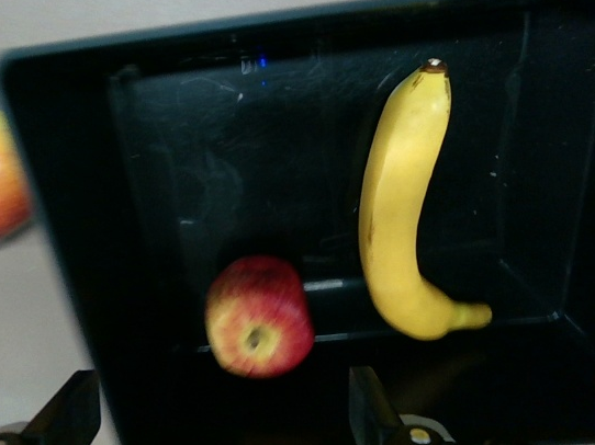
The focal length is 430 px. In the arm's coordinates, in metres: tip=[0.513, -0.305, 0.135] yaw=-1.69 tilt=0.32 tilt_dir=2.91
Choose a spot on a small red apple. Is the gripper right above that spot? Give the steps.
Small red apple: at (259, 316)
Spot straight below the gripper: (245, 225)
Error right in the picture: about 0.011 m
Error up in the picture: about -0.030 m
Picture right, in the arm's axes = (cos(yaw), sin(yaw)) = (cos(-1.69), sin(-1.69)) = (-0.119, -0.993)
Picture up, in the arm's axes = (-sin(yaw), cos(yaw)) = (0.993, -0.119)
Move = error right * picture right + error up * picture up = 0.011 * (-0.119, -0.993) + (-0.030) * (0.993, -0.119) = (-0.031, -0.007) m
Goal = tip + move = (0.513, -0.305) + (-0.031, -0.007) = (0.482, -0.312) m
Length of the move = sqrt((-0.031)^2 + (-0.007)^2) = 0.032 m
Lined up (within 0.02 m)? 0.032 >= 0.02, so no
